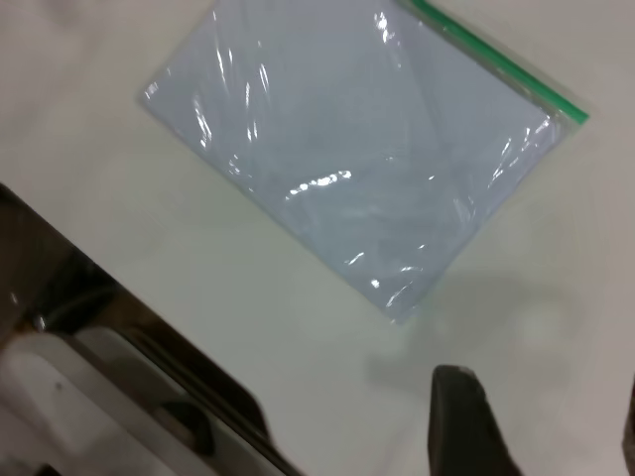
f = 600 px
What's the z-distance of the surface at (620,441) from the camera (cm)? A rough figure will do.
50 cm
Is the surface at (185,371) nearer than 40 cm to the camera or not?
no
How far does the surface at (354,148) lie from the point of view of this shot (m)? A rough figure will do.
0.54 m
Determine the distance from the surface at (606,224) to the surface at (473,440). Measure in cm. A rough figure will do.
47 cm
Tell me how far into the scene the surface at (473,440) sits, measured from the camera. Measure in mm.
91 mm
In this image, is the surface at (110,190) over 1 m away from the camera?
no
